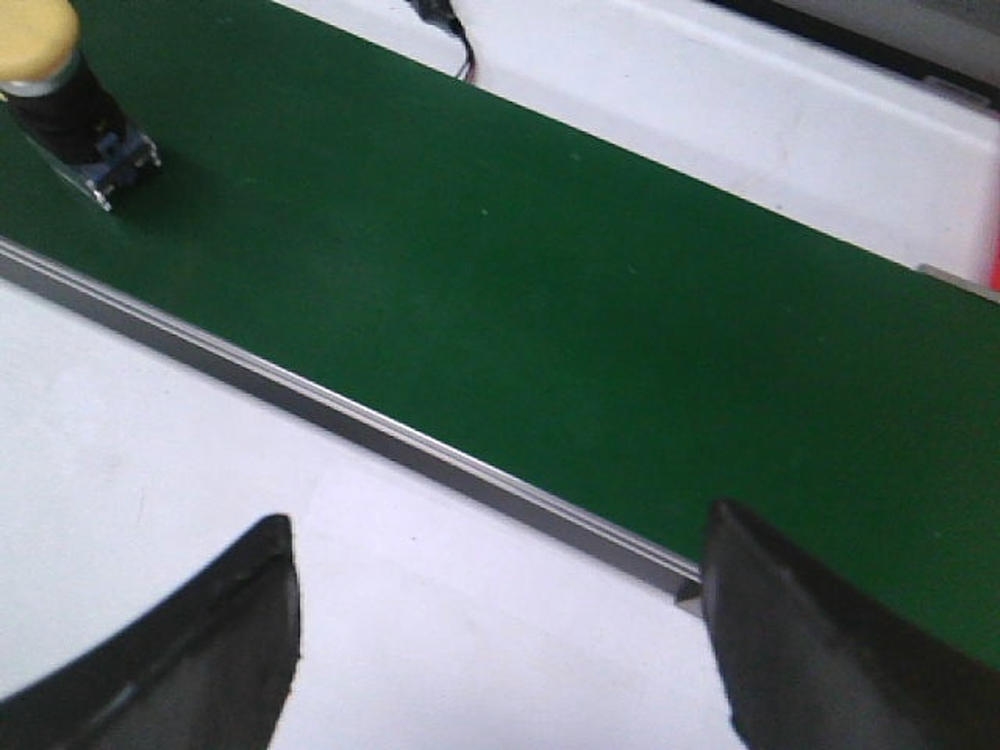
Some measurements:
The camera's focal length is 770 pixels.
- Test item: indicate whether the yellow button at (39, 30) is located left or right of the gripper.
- Left
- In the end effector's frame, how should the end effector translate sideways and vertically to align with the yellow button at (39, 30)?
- Left 13.7 cm and up 8.1 cm
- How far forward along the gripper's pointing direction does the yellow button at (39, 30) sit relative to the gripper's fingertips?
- 14.6 cm
